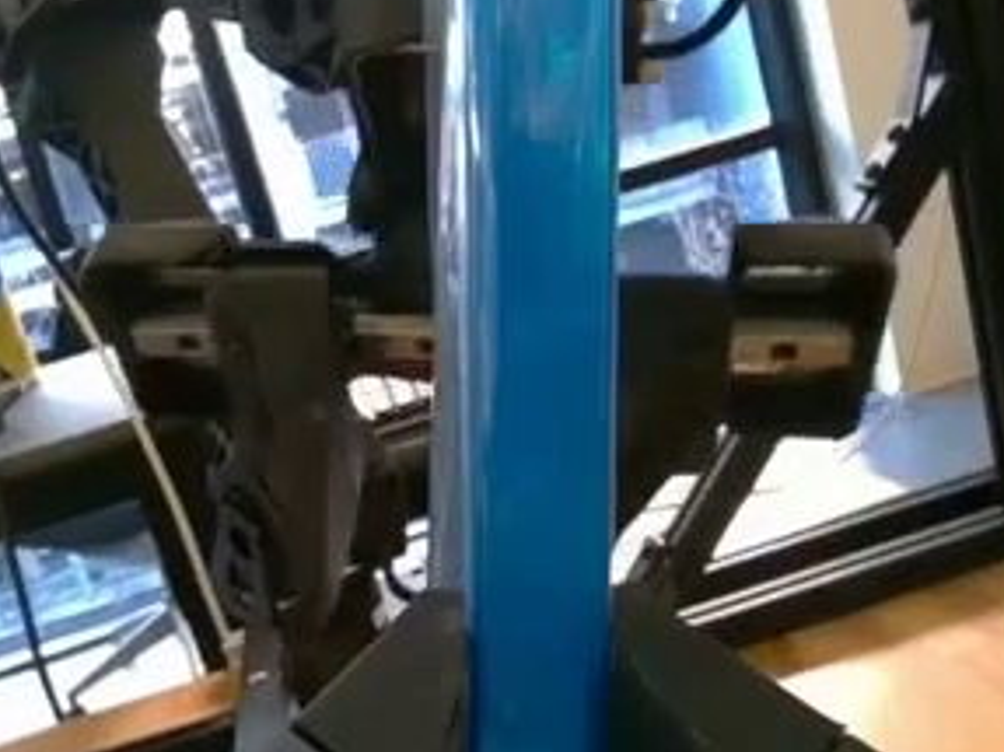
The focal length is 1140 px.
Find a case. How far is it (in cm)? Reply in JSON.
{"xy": [533, 330], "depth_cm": 8.9}
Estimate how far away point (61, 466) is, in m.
0.85
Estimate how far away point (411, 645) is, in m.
0.09
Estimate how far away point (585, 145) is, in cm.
8.8
